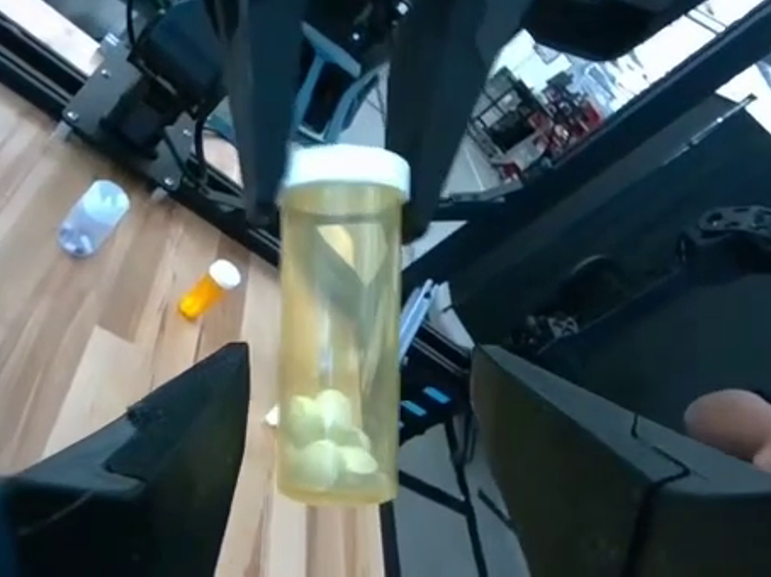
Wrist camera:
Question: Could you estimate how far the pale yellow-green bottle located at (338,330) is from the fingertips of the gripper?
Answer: around 16 mm

